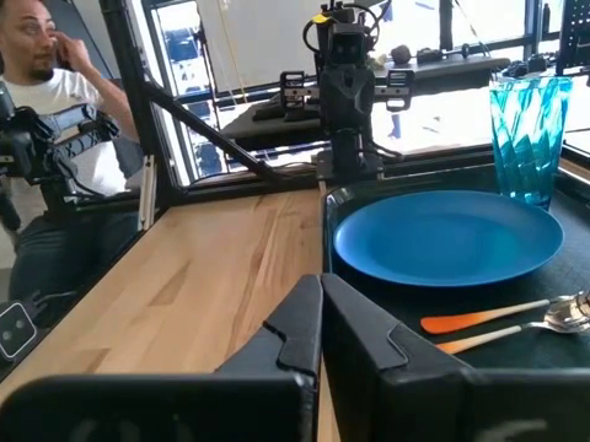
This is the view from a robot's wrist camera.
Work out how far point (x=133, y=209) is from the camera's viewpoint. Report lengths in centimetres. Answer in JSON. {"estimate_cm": 79.3}
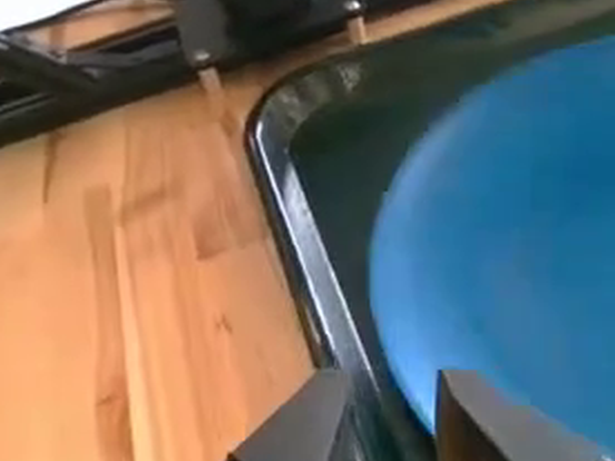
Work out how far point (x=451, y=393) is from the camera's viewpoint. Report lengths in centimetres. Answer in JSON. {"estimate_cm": 9.4}
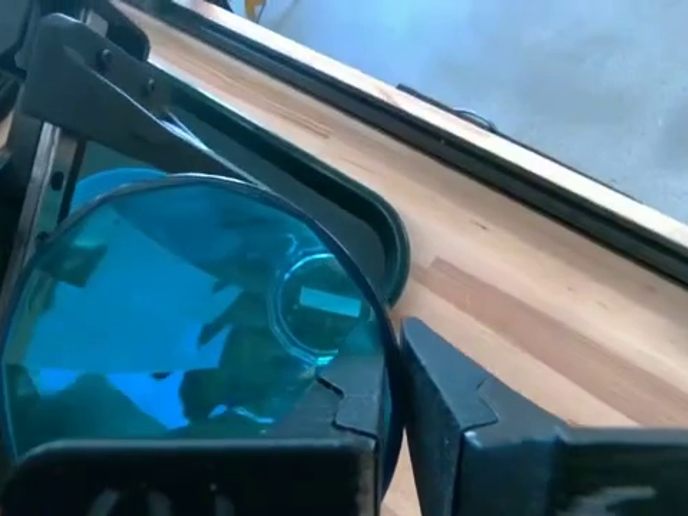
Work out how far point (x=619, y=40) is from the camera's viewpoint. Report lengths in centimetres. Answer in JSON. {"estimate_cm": 134.2}
